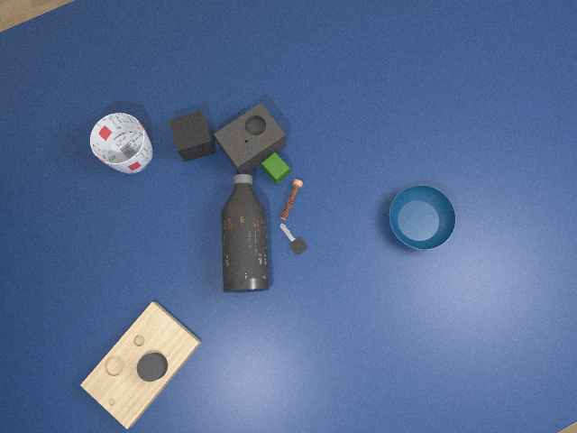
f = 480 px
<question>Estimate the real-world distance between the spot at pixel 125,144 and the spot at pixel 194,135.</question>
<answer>13.1 cm</answer>
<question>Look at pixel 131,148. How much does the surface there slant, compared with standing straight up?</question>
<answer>90°</answer>
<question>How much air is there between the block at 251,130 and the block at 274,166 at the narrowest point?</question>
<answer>0.5 cm</answer>
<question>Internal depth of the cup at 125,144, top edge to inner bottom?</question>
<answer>6.1 cm</answer>
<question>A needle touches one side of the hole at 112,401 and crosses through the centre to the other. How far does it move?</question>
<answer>1.0 cm</answer>
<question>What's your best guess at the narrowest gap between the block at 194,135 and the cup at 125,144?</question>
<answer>3.9 cm</answer>
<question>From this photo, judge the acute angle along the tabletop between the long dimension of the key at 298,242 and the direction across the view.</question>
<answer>53°</answer>
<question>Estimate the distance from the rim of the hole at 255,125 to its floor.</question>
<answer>1.8 cm</answer>
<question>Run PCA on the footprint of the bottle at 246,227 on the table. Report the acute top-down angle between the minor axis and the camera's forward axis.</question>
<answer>87°</answer>
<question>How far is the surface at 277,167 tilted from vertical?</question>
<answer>90°</answer>
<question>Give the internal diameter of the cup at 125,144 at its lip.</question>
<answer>8.0 cm</answer>
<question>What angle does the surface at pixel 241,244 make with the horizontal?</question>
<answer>4°</answer>
